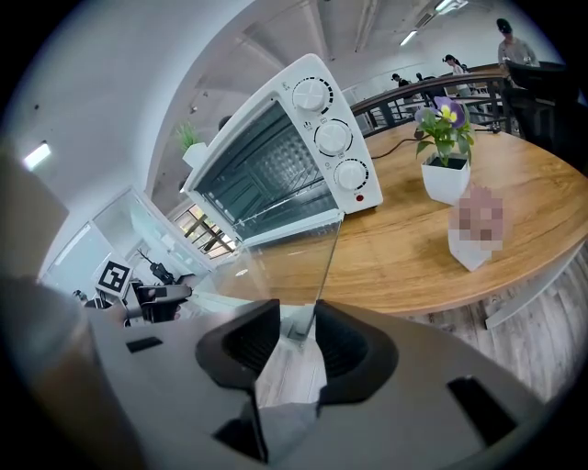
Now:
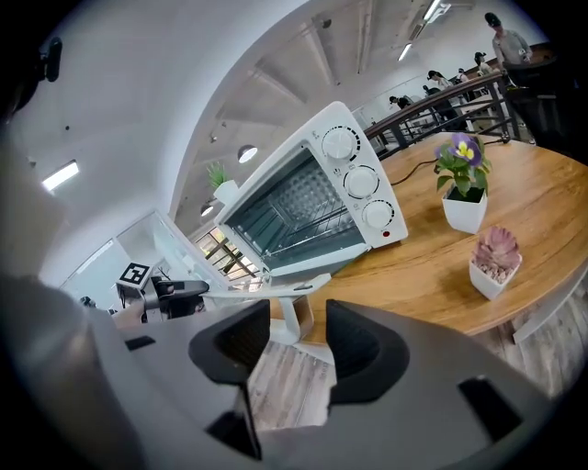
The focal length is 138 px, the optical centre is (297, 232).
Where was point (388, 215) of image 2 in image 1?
[361, 176]
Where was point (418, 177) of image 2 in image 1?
[400, 153]
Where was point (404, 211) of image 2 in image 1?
[381, 180]
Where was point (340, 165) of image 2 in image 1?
[311, 118]
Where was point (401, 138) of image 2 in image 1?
[389, 116]
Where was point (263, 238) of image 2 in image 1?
[236, 206]
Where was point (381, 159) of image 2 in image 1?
[367, 136]
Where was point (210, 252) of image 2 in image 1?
[189, 230]
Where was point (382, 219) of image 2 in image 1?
[355, 180]
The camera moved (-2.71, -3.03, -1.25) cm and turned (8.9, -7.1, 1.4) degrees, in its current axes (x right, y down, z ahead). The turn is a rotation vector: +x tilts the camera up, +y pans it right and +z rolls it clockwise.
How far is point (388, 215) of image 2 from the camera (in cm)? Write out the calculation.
Same point in image 1: (361, 176)
Lens distortion: too large to triangulate
Estimated depth ≈ 19.7 cm
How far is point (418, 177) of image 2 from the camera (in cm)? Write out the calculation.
Same point in image 1: (400, 153)
Lens distortion: too large to triangulate
Estimated depth ≈ 36.0 cm
